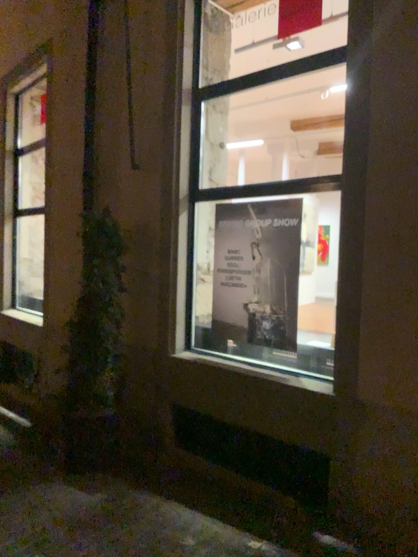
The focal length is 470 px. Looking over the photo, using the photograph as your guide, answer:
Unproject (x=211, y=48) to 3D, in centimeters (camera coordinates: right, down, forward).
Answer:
(3, -209, 436)

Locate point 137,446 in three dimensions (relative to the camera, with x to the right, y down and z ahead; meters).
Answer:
(-0.62, 1.51, 4.07)

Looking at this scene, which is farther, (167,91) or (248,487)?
(167,91)

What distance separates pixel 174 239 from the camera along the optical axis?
13.0 feet

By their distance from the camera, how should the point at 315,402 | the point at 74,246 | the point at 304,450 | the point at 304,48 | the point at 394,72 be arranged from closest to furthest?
the point at 394,72
the point at 315,402
the point at 304,450
the point at 304,48
the point at 74,246

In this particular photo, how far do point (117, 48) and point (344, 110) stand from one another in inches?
103

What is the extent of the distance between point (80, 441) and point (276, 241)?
90.0 inches

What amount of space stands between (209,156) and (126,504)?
2.99m

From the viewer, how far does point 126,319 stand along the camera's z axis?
4.27 meters

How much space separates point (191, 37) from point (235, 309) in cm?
231

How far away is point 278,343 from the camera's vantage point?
3521mm

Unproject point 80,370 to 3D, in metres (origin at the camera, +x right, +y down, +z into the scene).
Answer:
(-1.07, 0.82, 3.92)

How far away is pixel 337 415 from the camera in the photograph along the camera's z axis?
293 centimetres

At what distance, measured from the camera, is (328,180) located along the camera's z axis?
3.30 metres

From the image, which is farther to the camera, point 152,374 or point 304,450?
point 152,374

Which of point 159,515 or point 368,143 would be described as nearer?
point 368,143

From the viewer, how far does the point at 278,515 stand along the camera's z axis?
9.98 feet

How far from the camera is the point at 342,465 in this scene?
291 centimetres

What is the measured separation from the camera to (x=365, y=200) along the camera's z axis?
9.16 ft

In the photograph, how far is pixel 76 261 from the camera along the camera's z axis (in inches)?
190

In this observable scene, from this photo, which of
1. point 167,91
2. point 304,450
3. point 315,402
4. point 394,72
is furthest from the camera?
point 167,91

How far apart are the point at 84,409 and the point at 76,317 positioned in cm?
76

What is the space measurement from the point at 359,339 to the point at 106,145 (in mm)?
3087
